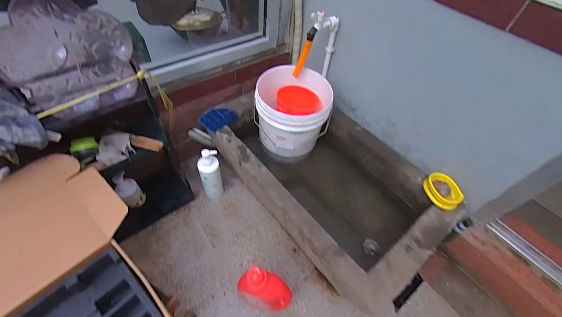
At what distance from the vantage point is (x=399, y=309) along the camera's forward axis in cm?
95.4

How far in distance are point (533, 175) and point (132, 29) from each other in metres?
1.93

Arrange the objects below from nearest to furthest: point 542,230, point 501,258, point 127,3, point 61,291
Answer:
point 61,291 < point 501,258 < point 542,230 < point 127,3

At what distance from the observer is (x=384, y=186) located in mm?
1078

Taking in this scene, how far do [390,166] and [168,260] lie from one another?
923 mm

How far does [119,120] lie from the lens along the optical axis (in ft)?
2.90

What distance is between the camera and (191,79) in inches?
39.09

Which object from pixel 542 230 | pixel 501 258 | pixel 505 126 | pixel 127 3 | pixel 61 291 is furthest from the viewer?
pixel 127 3

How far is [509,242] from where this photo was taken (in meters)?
0.97

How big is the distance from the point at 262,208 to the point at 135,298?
60.3 cm

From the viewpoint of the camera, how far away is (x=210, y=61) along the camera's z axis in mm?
1007

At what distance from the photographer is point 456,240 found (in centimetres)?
101.3

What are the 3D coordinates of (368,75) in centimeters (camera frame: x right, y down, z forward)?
(34.2, -32.6, 102.2)

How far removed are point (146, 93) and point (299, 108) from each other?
1.922 ft

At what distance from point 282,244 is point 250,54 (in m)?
0.79

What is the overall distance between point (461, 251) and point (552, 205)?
1.493 feet

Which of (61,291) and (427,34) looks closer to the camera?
(61,291)

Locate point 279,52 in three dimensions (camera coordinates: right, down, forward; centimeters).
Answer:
(-0.6, -48.1, 118.7)

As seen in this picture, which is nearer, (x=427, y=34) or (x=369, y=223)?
(x=427, y=34)

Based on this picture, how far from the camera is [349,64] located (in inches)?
41.76

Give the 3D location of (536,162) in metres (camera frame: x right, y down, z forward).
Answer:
(0.698, 0.012, 0.712)

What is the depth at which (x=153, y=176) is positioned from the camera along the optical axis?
108.8 centimetres

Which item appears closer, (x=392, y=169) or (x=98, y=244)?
(x=98, y=244)
